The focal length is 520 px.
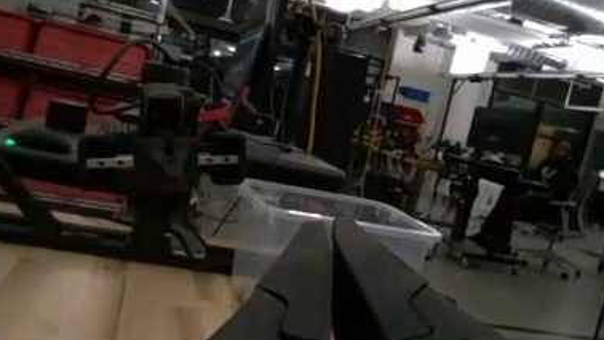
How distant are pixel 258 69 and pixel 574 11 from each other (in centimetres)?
479.8

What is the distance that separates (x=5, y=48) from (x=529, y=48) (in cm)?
511.7

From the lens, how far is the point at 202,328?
0.591 metres

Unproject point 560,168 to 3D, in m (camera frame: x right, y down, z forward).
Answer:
(2.435, -0.018, 5.074)

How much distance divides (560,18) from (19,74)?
4.699m

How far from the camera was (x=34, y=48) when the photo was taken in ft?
7.790

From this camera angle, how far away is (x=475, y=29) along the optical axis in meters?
5.659

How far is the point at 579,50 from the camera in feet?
18.248

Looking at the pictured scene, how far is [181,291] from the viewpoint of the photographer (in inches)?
26.65

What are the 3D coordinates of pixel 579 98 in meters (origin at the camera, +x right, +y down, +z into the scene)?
(2.933, -0.768, 5.671)

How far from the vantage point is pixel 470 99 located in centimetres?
571.0

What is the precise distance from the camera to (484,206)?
15.270 ft

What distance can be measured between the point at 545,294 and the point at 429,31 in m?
2.958

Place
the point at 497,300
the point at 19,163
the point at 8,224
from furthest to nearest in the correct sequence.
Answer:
the point at 497,300, the point at 19,163, the point at 8,224

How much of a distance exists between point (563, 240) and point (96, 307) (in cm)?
530.5

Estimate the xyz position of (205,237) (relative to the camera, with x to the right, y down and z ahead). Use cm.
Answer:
(-17.4, 11.9, 91.9)

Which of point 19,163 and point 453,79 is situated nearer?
point 19,163

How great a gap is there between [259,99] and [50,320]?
0.771m

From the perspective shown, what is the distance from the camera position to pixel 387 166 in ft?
17.003

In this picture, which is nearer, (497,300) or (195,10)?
(497,300)

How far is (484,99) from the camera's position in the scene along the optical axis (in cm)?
573.1

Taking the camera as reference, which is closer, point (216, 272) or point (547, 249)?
point (216, 272)

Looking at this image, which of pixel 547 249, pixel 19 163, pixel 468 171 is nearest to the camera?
pixel 19 163
